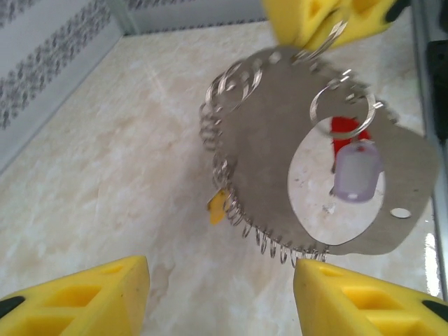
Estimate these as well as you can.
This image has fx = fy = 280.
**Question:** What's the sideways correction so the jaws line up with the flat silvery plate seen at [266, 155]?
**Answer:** right 2.1 cm

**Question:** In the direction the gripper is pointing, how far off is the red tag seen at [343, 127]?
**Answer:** 4.7 cm

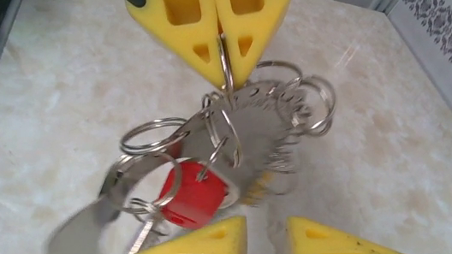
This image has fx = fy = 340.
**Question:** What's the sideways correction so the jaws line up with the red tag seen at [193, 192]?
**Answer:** left 2.9 cm

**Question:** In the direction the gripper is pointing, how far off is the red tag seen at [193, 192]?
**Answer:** 3.4 cm

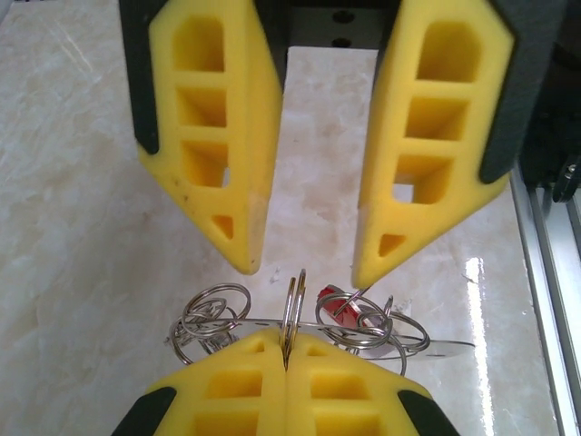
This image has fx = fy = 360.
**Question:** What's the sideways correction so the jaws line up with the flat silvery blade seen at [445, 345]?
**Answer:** right 12.6 cm

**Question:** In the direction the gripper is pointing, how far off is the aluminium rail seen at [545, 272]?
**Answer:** 18.0 cm

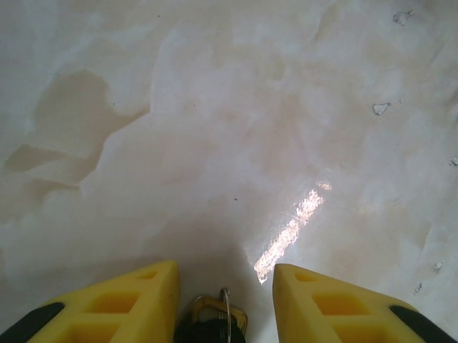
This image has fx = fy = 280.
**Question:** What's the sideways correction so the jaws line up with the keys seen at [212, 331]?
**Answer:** left 0.4 cm

